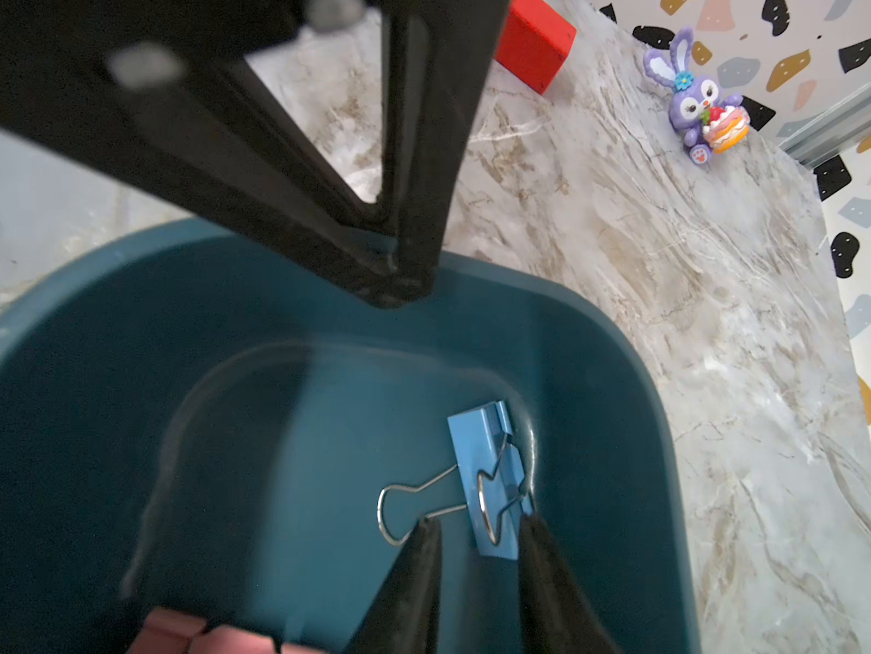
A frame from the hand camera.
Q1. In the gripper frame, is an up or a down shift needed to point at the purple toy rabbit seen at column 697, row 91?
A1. Up.

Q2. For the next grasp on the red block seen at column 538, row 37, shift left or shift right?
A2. Right.

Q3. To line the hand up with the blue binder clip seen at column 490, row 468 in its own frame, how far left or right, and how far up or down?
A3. 0.3 centimeters to the right / 2.1 centimeters down.

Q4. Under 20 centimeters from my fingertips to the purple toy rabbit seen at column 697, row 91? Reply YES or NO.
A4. NO.

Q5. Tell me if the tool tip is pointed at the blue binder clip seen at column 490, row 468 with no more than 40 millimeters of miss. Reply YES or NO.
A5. YES.

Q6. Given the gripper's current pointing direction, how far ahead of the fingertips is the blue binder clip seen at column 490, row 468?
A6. 4.0 centimeters.

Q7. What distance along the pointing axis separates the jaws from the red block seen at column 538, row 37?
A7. 20.2 centimeters.

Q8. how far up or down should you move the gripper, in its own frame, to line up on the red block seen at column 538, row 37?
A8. 13.3 centimeters up.

